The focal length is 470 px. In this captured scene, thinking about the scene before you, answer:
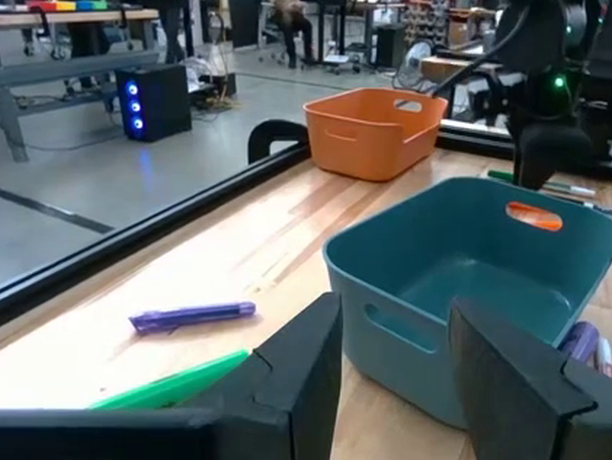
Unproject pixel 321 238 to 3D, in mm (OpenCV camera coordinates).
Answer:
(17, 8, 471)

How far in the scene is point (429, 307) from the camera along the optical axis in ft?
1.186

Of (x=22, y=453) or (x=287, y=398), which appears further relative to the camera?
(x=287, y=398)

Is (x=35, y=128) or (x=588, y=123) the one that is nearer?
(x=588, y=123)

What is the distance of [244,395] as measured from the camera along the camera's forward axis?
0.204ft

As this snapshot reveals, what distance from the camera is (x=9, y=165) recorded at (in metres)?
3.255

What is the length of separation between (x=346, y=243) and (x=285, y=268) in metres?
0.120

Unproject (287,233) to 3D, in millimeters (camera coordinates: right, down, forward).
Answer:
(-18, 4, 482)

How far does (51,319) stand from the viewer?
36.5 cm

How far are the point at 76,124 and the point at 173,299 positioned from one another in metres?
4.178

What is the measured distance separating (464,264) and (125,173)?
3035 millimetres

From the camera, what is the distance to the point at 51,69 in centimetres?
351.4

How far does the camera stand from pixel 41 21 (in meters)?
3.134

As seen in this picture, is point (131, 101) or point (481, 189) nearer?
point (481, 189)

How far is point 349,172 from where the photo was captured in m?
0.615

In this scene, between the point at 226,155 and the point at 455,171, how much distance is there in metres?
2.954

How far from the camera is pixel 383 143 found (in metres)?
0.576

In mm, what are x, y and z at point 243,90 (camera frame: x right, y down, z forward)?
(-649, -1478, 5144)

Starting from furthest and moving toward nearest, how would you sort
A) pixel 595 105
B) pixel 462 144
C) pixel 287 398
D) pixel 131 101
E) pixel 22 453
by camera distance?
1. pixel 131 101
2. pixel 462 144
3. pixel 595 105
4. pixel 287 398
5. pixel 22 453

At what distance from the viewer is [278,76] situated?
17.950ft

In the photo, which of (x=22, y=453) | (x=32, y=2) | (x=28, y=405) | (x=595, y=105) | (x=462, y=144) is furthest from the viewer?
(x=32, y=2)

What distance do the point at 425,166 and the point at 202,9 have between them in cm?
502.5

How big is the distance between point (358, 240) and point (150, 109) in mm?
3685
